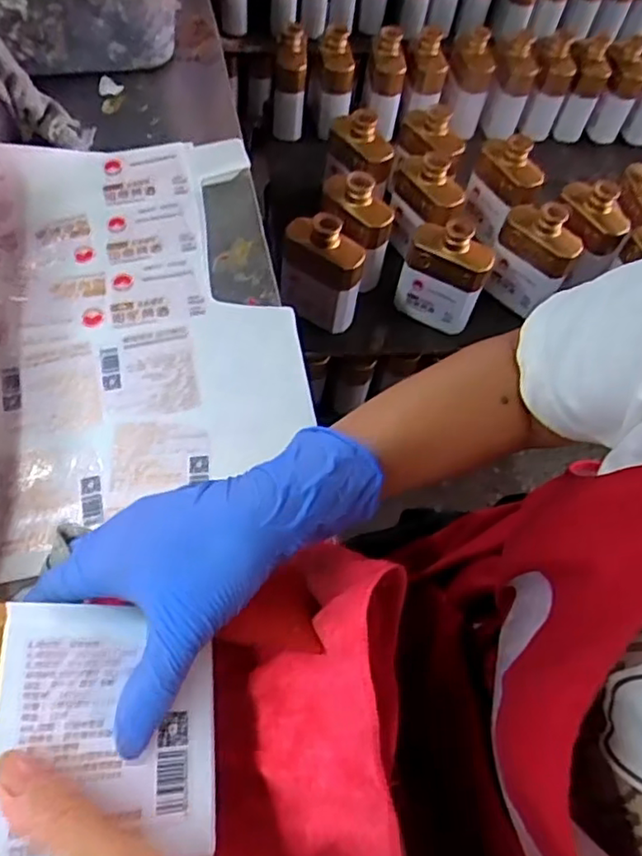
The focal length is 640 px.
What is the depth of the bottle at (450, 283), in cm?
89.2
